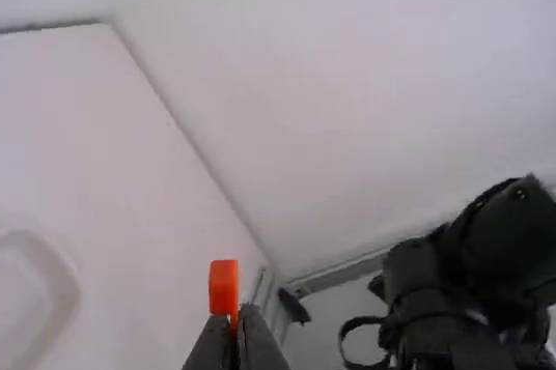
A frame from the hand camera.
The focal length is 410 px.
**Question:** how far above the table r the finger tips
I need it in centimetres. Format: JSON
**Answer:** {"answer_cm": 41.1}

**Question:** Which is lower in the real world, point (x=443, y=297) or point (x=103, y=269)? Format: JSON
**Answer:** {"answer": "point (x=103, y=269)"}

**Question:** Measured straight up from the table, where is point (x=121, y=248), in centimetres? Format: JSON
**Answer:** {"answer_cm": 0.0}

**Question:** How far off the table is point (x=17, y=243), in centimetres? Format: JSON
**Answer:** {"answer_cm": 2.1}

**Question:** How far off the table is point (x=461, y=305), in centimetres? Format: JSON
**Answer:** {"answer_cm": 44.1}

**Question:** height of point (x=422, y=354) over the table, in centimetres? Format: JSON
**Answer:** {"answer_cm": 42.0}

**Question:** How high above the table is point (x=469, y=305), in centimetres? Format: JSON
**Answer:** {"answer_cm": 44.4}

